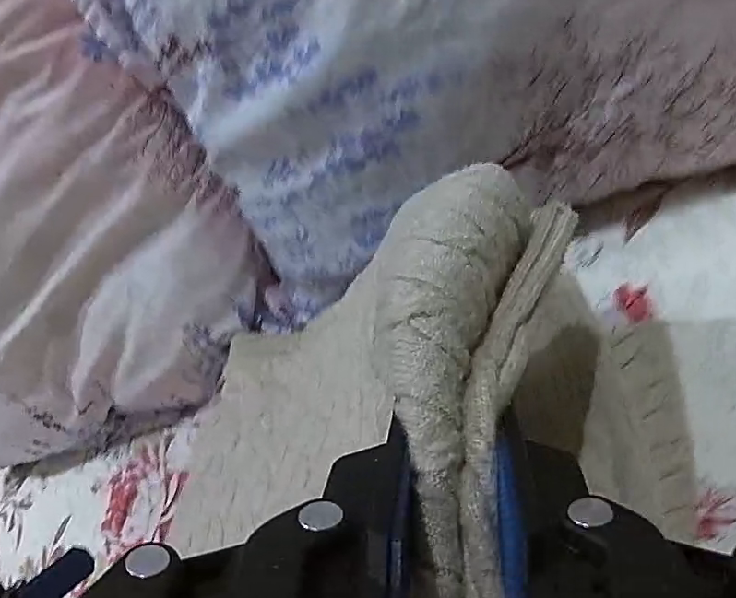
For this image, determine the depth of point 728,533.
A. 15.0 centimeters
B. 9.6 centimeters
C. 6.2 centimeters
A
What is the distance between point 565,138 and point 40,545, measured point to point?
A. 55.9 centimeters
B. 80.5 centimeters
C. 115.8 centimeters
A
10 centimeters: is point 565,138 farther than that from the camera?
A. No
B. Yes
B
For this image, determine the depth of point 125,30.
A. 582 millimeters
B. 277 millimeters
B
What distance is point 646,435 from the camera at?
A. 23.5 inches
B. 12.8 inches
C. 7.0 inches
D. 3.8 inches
C
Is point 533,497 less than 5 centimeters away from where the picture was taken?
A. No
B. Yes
A
